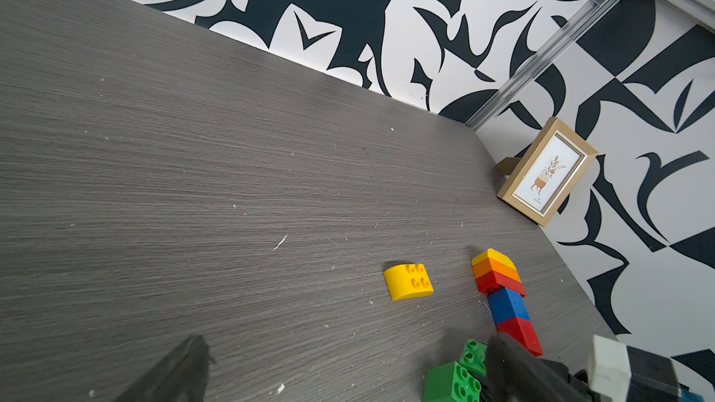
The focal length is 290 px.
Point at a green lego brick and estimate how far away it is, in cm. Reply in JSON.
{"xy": [451, 387], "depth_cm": 25.6}
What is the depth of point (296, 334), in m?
0.250
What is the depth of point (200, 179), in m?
0.289
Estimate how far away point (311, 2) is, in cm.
51.0
